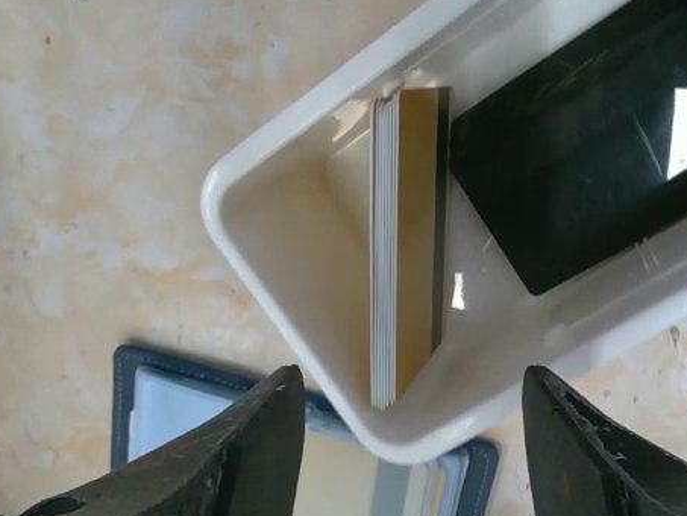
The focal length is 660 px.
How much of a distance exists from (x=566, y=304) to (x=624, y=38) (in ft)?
0.27

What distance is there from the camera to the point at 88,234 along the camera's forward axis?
0.895 feet

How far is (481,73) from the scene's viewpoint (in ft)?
0.69

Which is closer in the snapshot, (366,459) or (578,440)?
(578,440)

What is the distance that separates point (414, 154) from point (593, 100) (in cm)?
6.4

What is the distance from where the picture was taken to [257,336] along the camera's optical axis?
0.26 metres

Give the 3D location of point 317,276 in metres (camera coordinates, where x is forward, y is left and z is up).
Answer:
(0.203, 0.007, -0.006)

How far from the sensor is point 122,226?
267 mm

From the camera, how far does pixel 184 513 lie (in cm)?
7.4

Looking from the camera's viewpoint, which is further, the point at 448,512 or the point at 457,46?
the point at 448,512

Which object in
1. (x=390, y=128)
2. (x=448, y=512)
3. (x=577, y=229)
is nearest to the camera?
(x=390, y=128)

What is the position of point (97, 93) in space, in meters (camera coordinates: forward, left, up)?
(0.255, 0.088, 0.060)

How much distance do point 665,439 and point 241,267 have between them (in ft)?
0.53

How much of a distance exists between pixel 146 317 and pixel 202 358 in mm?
28

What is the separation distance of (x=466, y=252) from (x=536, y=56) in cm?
6.8

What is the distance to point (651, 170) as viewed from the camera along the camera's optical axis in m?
0.20

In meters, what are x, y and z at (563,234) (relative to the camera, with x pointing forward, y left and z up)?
(0.208, -0.072, 0.008)

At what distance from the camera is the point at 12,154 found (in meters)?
0.27

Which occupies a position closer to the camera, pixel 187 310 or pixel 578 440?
pixel 578 440

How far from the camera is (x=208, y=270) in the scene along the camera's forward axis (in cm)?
26.0

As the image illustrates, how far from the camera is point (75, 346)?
290mm

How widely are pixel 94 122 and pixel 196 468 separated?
20.1cm

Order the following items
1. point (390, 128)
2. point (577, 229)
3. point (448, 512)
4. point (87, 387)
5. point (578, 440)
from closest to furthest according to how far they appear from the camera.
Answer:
1. point (578, 440)
2. point (390, 128)
3. point (577, 229)
4. point (448, 512)
5. point (87, 387)
